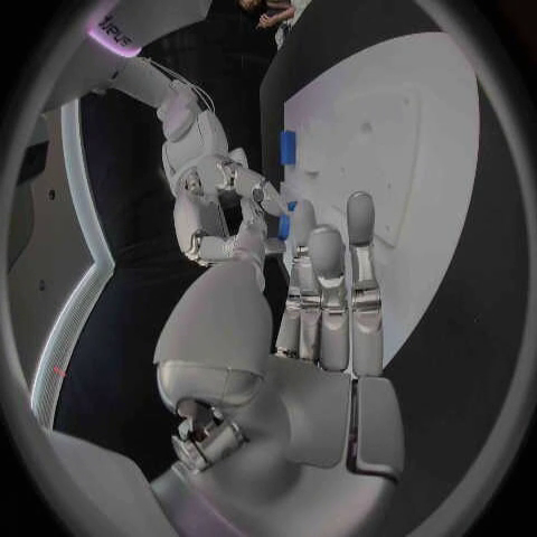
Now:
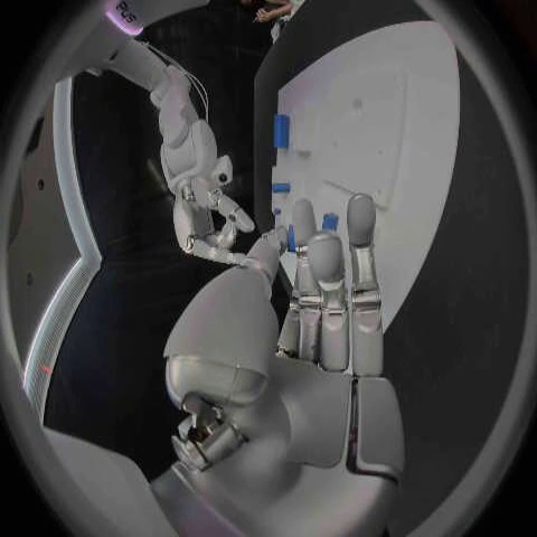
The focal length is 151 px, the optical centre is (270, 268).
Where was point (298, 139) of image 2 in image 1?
[305, 158]
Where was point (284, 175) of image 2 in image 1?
[292, 193]
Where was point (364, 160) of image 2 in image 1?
[372, 190]
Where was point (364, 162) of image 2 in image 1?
[372, 193]
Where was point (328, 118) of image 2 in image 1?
[335, 138]
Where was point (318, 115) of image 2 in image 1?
[325, 134]
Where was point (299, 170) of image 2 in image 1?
[307, 189]
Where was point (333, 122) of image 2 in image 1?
[341, 144]
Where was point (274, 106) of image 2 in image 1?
[280, 120]
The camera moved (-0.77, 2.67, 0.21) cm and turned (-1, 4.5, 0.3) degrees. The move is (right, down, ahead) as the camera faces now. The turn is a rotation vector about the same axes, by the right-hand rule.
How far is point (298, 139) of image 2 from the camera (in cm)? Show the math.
In image 1: (305, 158)
Lens distortion: too large to triangulate
Estimated depth: about 22.8 cm
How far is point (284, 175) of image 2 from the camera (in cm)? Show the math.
In image 1: (292, 193)
Lens distortion: too large to triangulate
Estimated depth: about 31.5 cm
